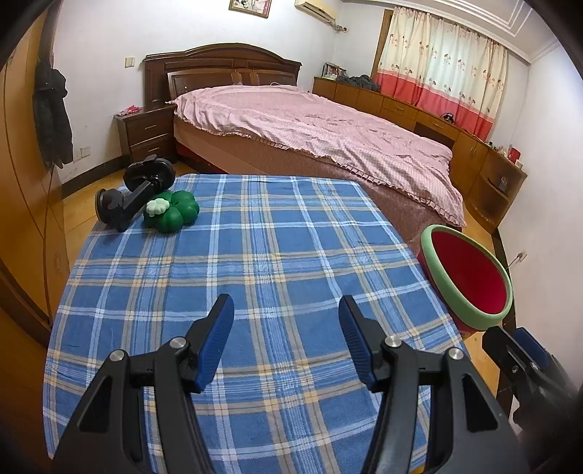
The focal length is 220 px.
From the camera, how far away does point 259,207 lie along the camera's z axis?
15.22 inches

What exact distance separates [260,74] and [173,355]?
2.752 metres

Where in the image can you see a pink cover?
[310, 124]

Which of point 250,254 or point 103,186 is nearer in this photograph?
point 250,254

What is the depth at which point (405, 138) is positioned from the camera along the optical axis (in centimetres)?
138.0

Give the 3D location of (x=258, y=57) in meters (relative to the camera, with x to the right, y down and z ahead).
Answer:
(-0.347, -2.060, 1.877)

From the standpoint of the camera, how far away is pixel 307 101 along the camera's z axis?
6.206 ft

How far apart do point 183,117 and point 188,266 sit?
1.495 meters

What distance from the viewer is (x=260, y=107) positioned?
4.674ft

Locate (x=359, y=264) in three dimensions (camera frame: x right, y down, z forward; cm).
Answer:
(10.4, 3.5, 31.7)

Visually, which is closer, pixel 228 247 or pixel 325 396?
pixel 325 396

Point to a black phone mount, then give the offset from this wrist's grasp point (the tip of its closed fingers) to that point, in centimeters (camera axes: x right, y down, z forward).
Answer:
(140, 193), offset (-24.5, -11.3, 17.6)

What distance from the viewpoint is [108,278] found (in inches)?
8.97

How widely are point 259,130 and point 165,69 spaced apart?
130.4 cm

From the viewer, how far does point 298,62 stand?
2.332 meters

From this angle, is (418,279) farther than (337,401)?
Yes

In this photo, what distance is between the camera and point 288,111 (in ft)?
4.631

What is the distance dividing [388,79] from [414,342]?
346.4 cm

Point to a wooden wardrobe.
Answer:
(22, 189)

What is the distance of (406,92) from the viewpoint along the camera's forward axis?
2.289 m

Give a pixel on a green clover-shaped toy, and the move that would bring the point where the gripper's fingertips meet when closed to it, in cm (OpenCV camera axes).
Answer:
[171, 213], offset (-17.7, -7.6, 17.2)
